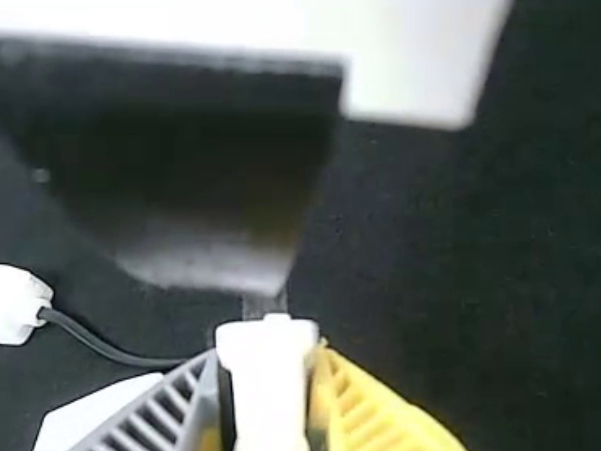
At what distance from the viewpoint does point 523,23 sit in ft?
0.98

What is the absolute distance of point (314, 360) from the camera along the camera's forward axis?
12.2 cm

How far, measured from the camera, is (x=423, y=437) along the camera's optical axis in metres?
0.10

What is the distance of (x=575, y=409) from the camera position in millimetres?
191

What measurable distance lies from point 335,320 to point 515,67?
12.1cm

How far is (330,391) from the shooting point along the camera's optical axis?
11.6cm

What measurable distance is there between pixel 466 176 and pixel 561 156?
3.1 centimetres

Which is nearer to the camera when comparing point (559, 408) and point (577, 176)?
point (559, 408)

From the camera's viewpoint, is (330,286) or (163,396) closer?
(163,396)

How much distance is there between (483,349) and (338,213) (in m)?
0.09

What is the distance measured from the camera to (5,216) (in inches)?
15.73

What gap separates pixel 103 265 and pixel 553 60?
204mm

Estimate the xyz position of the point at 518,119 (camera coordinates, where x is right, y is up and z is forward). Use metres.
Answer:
(0.077, 0.038, 0.267)

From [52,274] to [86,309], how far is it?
40mm

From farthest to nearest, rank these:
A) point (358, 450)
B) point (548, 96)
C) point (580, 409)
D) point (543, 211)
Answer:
point (548, 96) > point (543, 211) > point (580, 409) > point (358, 450)

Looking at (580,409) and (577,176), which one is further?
(577,176)

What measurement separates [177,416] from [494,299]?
0.456 ft

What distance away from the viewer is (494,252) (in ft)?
0.77

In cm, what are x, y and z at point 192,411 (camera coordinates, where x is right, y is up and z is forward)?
(-1.6, -2.7, 10.6)

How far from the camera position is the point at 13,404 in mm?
297

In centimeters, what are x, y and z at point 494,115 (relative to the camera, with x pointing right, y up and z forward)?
(7.1, 4.0, 27.4)

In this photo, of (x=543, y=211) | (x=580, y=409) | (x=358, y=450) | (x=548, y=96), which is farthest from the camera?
(x=548, y=96)

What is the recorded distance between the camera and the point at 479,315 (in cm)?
22.3
